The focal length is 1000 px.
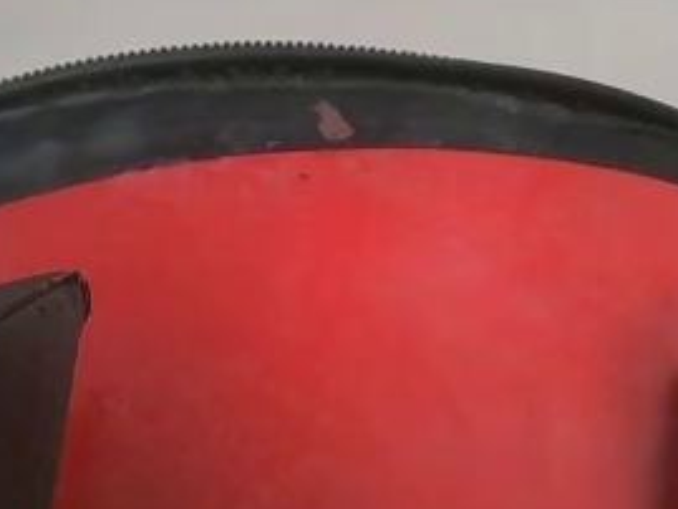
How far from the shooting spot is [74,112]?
0.492ft

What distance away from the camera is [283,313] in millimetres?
117

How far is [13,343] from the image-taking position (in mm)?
84

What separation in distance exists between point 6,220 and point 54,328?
0.140 ft

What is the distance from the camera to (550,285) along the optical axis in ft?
0.38

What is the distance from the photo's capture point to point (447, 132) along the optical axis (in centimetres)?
14.2

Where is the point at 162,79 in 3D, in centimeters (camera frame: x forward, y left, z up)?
(15.1, 2.6, 2.7)

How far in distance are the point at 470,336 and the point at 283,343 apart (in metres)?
0.02

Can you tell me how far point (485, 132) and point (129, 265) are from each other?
0.05 metres

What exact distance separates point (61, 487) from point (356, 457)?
0.103 feet

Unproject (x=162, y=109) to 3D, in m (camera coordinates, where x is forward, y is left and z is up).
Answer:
(0.148, 0.026, 0.022)

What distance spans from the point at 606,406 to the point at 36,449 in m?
0.06

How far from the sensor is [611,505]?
100 millimetres

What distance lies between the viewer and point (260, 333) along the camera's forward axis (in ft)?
0.38

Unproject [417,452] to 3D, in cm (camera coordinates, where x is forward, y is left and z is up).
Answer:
(10.5, -0.8, -2.0)

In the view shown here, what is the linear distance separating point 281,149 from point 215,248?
0.02 metres

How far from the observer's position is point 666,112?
0.14 metres

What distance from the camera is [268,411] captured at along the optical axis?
10.9 cm
